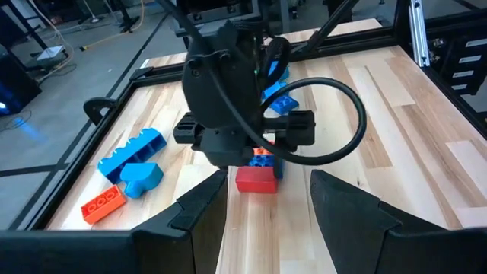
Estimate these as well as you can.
**Can you tell me whether moving the gripper 10 cm forward would leave its fingertips short of the orange block at [110, 200]?**
Yep.

**which way does the orange block at [110, 200] move in the image to get to the blue block at [142, 145], up or down?**
up

**left or right: which way must the orange block at [110, 200] be moved to line up with the gripper?**
right

**Is the hand placed to the left of the blue block at [142, 145]?**
Nope.

**Going by the photo, to move the red block at [256, 180] to where the blue block at [142, 145] is, would you go right or left?**
left

